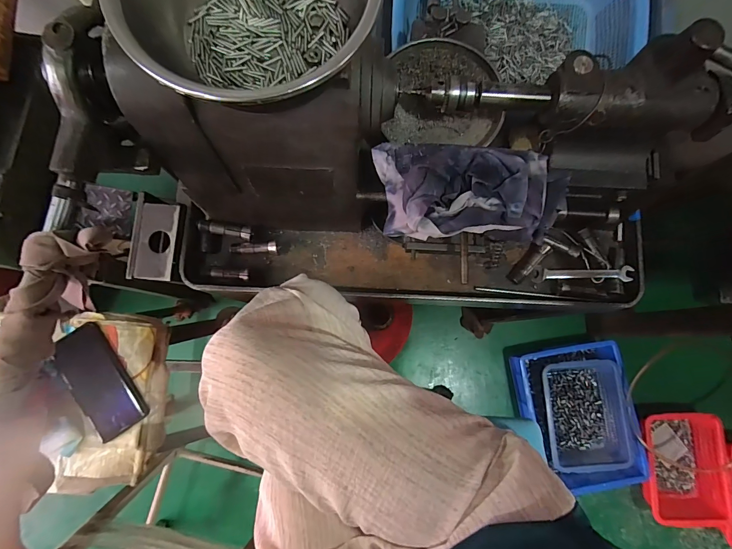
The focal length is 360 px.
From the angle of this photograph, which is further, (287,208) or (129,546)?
(129,546)

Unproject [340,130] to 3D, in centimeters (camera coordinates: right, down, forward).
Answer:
(-2.3, -13.6, 33.9)

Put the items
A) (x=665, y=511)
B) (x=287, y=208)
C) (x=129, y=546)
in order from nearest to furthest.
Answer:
1. (x=287, y=208)
2. (x=129, y=546)
3. (x=665, y=511)

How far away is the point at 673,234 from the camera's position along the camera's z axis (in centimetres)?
114.3

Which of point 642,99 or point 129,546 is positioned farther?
point 129,546

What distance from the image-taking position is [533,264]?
0.538 meters

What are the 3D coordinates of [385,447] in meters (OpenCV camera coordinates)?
(0.017, 0.150, 0.306)

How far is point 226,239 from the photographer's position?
56.6 cm

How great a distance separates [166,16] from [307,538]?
45.2cm

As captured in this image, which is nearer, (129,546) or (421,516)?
(421,516)

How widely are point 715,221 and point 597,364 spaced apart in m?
0.525

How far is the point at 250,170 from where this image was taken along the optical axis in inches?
15.95

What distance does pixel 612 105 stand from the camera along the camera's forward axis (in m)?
0.330

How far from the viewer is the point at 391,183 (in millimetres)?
346

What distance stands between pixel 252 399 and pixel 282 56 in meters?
0.281

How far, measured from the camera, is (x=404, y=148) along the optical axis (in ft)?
1.140

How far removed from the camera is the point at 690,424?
3.502 ft

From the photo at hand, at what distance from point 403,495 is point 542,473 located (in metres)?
0.139

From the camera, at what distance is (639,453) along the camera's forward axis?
99.4 centimetres

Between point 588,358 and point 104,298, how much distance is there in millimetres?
1546

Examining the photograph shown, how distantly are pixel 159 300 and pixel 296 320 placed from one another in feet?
3.437

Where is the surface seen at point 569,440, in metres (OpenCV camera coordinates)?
(0.626, 0.511, 1.061)

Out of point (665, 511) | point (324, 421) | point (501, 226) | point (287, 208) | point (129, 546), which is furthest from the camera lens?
point (665, 511)
